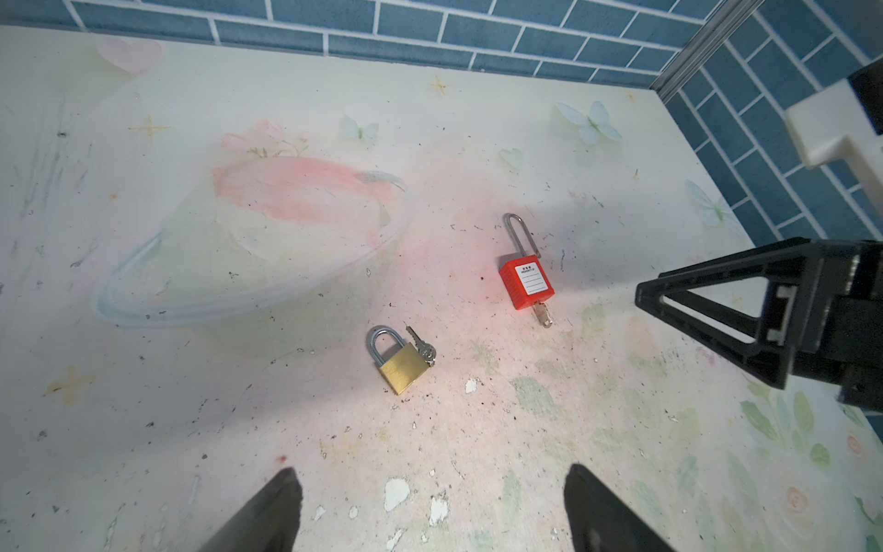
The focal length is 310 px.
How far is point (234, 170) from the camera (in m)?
0.296
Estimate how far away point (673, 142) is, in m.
0.533
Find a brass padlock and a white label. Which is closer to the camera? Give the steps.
Brass padlock: at (406, 366), depth ≈ 26.2 cm
White label: at (529, 271), depth ≈ 32.0 cm
Depths: 26.2 < 32.0
Closer to the camera: brass padlock
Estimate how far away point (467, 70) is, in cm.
44.9
